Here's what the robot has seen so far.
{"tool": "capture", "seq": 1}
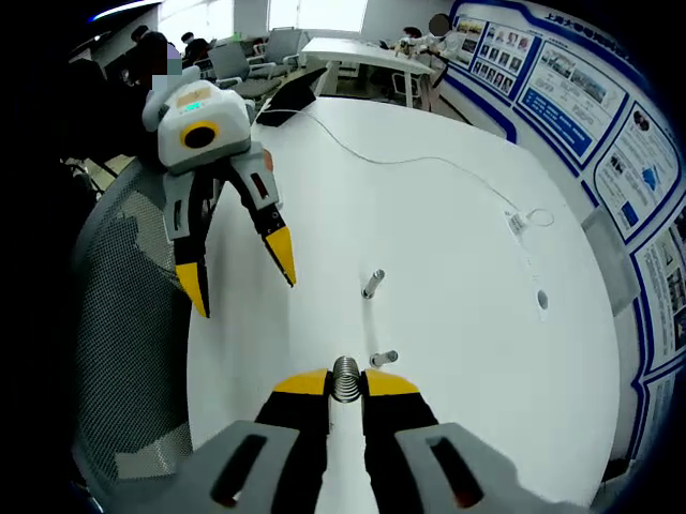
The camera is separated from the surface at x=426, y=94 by 179.3 cm.
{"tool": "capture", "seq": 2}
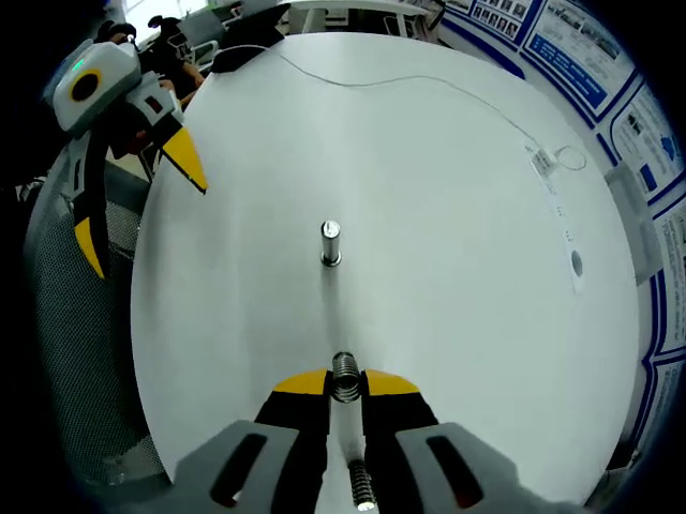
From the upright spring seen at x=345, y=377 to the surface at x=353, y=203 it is 14.9 cm.
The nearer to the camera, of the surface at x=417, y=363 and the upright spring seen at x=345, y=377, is the upright spring seen at x=345, y=377.
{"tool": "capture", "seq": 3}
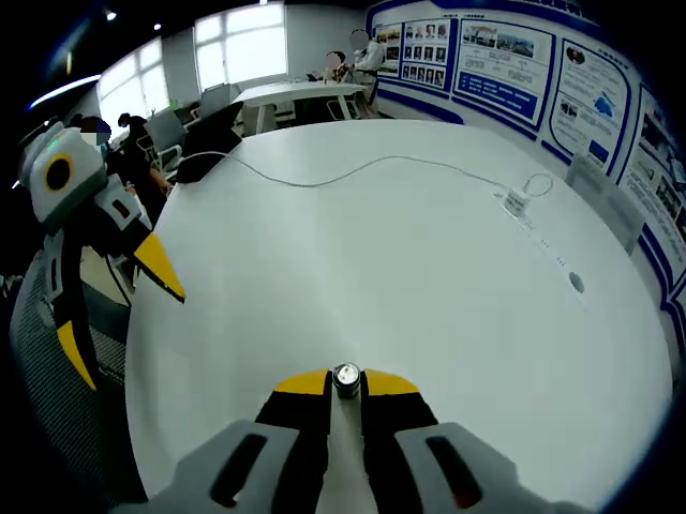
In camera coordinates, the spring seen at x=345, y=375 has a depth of 10.7 cm.
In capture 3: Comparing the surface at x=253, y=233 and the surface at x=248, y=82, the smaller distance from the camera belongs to the surface at x=253, y=233.
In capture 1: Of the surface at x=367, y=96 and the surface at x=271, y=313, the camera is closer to the surface at x=271, y=313.
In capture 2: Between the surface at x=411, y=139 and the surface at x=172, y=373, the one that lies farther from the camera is the surface at x=411, y=139.
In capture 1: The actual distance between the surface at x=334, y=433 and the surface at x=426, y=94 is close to 270.0 cm.
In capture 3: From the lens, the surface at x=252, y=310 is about 19.1 cm away.
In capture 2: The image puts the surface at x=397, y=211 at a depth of 20.4 cm.
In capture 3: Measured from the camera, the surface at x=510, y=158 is 51.1 cm away.
